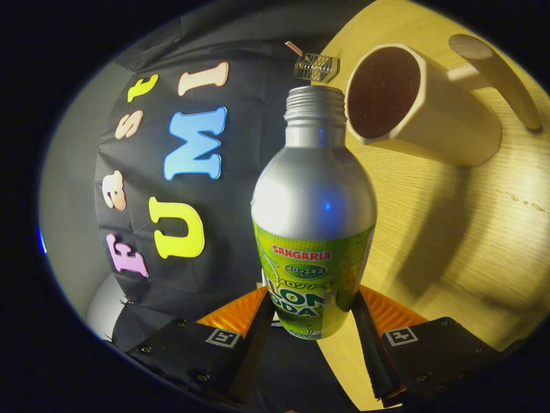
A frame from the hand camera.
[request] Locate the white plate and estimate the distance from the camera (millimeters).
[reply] not in view
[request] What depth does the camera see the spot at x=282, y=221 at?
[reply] approximately 73 millimeters
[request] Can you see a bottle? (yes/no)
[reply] yes
